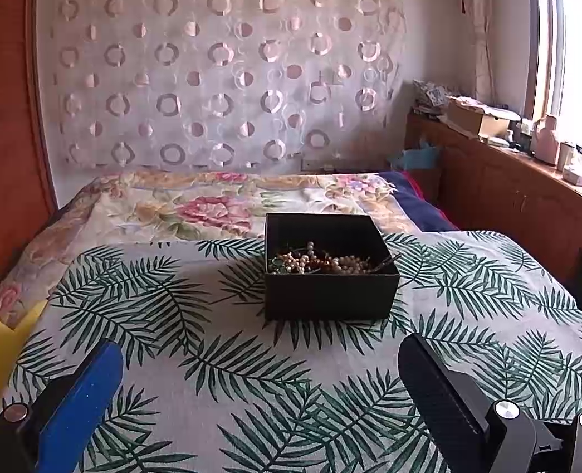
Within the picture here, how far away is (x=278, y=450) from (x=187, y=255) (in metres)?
0.28

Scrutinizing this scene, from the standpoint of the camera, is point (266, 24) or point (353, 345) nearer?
point (353, 345)

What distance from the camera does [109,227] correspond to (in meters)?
0.98

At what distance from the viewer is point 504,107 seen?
5.888ft

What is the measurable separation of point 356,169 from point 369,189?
35.30 inches

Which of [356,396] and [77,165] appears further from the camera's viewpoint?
[77,165]

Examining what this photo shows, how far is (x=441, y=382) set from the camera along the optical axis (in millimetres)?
83

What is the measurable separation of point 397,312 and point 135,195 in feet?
3.87

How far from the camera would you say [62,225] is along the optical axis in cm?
96.4

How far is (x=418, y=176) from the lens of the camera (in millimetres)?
1941

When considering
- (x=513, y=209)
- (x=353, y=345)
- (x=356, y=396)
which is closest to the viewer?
(x=356, y=396)

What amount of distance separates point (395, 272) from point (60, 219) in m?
1.16

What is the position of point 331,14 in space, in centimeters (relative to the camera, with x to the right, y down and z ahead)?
(28.3, -139.9, 183.3)

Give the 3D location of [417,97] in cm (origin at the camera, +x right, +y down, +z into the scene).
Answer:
(91.6, -97.9, 217.7)

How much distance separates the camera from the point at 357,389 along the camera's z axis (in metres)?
0.26

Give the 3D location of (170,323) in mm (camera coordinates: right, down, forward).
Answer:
(-120, 87, 319)

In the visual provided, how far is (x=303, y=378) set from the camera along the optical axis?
0.27m

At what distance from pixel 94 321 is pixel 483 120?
1.92m

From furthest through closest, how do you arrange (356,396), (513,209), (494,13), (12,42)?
1. (494,13)
2. (513,209)
3. (12,42)
4. (356,396)

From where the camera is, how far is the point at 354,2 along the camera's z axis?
1.81 meters

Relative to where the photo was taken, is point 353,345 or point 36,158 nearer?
point 353,345

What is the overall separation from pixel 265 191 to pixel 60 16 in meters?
1.78

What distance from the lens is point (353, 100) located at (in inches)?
83.57
